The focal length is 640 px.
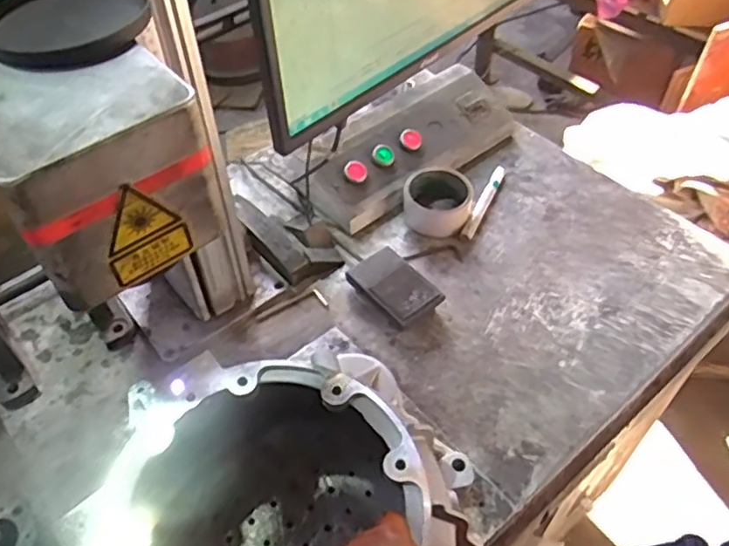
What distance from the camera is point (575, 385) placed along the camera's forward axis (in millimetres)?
708

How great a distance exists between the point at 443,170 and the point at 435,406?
334mm

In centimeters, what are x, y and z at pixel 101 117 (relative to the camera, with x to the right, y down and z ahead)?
(-12.1, -7.2, 28.6)

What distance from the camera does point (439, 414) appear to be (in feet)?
2.236

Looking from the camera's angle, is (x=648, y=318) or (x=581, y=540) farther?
(x=581, y=540)

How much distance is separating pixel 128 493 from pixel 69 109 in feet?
1.410

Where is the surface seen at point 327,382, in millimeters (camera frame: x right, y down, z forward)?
(-32, 94, 558)

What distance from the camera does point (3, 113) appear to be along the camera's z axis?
0.293 m

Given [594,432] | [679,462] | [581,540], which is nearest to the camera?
[594,432]

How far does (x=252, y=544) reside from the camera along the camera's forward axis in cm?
59.5

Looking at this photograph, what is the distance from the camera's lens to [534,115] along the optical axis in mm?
2693

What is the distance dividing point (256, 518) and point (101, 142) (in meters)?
0.442

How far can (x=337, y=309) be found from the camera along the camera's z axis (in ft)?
2.539

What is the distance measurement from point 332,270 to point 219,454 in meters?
0.277

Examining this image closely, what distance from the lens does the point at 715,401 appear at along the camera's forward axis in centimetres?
162.6

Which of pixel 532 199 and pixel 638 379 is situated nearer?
pixel 638 379

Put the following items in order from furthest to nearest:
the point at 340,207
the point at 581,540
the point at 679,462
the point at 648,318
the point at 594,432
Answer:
1. the point at 679,462
2. the point at 581,540
3. the point at 340,207
4. the point at 648,318
5. the point at 594,432

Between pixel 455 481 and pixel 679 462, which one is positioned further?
pixel 679 462

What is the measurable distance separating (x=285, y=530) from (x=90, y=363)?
301 millimetres

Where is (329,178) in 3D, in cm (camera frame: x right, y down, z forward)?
(-4.7, -12.6, 84.2)

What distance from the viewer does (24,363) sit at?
28.48 inches

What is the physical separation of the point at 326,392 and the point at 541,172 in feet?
1.788

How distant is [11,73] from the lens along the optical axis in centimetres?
31.4
